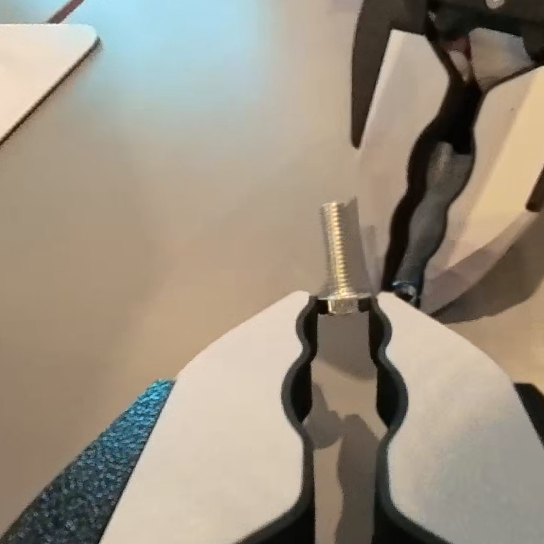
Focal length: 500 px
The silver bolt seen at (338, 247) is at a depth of five inches.
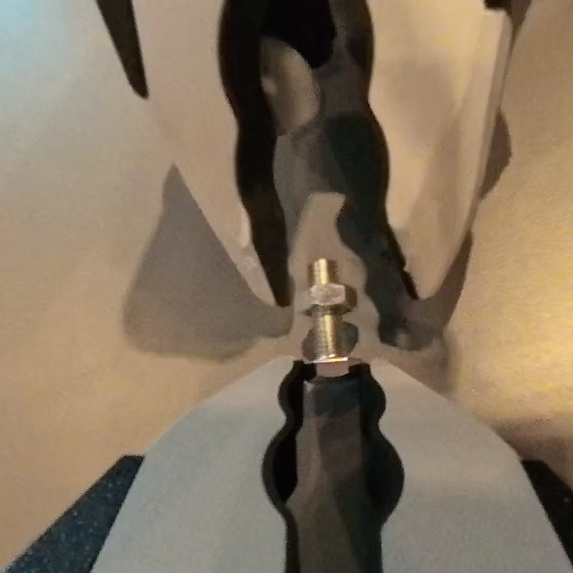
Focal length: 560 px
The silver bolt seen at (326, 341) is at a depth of five inches.
